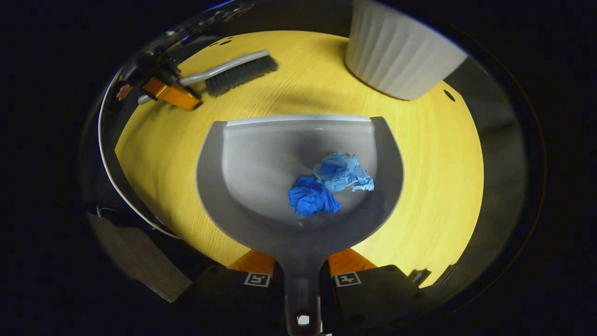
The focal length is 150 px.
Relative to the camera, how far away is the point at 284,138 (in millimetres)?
157

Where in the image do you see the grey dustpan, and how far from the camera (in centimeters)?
(261, 154), 15.6 centimeters

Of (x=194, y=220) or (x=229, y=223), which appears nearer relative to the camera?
(x=229, y=223)

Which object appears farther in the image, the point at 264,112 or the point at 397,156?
the point at 264,112

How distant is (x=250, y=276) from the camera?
0.063 metres

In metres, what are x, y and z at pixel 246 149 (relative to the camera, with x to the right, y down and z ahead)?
(-0.059, -0.028, 0.156)

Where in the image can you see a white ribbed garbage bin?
[396, 56]

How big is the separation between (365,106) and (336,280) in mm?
234

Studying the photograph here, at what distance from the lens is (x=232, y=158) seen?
15.5cm

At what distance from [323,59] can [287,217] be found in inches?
12.45

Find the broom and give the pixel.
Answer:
(228, 74)

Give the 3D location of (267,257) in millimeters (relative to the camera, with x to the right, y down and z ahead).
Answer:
(-24, 73, 94)

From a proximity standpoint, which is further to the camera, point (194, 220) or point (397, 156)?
point (194, 220)

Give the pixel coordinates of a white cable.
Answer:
[102, 154]

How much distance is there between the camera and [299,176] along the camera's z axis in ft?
0.503

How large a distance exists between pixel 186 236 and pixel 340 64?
0.428 metres

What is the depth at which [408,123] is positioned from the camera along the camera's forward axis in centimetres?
18.3

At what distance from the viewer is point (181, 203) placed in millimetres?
163

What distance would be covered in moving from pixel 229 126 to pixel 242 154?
0.139 feet

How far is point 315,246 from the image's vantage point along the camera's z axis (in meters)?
0.108

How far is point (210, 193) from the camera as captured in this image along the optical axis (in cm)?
11.8
